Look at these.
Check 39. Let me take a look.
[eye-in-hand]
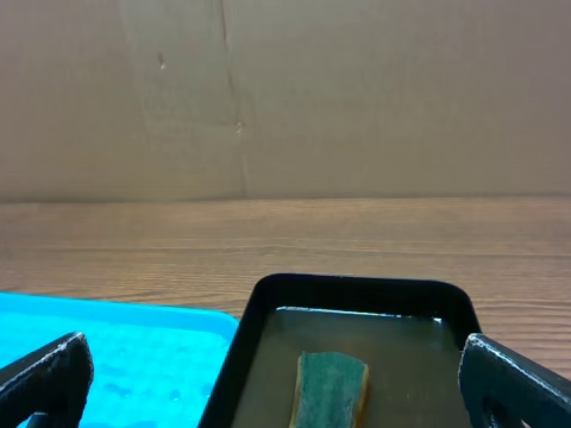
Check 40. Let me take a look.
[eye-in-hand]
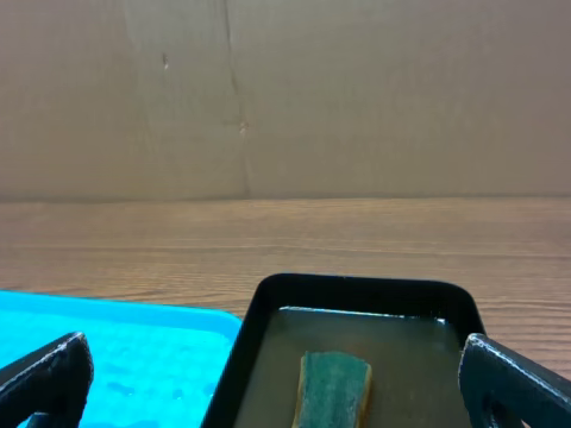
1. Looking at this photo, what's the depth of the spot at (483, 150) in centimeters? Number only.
58.8
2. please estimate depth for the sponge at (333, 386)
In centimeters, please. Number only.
26.6
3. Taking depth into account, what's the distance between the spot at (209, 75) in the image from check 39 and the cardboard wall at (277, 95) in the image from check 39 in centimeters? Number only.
10.6
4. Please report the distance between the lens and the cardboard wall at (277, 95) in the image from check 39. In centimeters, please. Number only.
58.1
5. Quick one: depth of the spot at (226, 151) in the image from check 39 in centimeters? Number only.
62.7
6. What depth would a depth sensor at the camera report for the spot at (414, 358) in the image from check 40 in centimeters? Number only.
31.8
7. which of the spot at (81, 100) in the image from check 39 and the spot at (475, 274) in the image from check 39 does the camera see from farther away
spot at (81, 100) in the image from check 39
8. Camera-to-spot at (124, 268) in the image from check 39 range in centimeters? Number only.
48.3
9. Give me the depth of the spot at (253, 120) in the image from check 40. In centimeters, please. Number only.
60.1
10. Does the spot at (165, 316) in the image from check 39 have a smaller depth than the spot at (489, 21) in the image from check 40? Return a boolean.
True
